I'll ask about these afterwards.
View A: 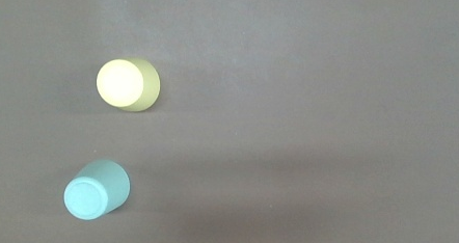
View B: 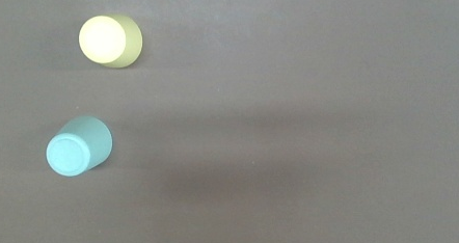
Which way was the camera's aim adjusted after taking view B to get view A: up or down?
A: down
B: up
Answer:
B
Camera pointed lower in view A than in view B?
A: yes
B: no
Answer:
B
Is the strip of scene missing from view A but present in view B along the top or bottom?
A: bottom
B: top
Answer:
A
